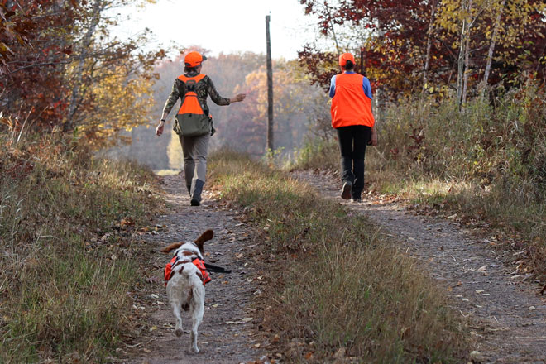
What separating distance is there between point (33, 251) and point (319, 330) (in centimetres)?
377

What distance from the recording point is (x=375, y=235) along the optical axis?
11562mm

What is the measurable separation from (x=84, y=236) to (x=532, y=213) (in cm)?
564

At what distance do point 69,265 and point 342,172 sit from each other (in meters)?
8.73

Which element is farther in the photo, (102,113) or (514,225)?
(102,113)

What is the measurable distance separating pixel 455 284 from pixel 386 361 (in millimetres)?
4358

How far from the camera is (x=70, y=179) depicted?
18125 millimetres

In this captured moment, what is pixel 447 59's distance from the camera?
89.8 ft

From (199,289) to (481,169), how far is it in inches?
442

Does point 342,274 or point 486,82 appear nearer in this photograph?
point 342,274

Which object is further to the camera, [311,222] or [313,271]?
[311,222]

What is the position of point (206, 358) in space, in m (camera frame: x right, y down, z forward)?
(-0.46, 1.21, 7.94)

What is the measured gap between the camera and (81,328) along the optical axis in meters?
8.26

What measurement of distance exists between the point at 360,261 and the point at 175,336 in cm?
208

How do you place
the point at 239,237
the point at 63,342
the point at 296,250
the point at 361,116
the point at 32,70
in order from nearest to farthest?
the point at 63,342 → the point at 296,250 → the point at 239,237 → the point at 361,116 → the point at 32,70

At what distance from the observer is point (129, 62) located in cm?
3250

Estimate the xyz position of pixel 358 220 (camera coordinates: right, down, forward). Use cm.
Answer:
(109, 49, 1475)

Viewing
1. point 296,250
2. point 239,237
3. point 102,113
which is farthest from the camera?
point 102,113

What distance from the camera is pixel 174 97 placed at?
16.3 metres

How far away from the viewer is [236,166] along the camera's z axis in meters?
25.0

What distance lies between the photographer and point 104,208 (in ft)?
50.8

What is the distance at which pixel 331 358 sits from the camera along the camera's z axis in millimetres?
7355

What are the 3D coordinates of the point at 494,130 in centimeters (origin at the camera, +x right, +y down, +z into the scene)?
(355, -83, 1853)
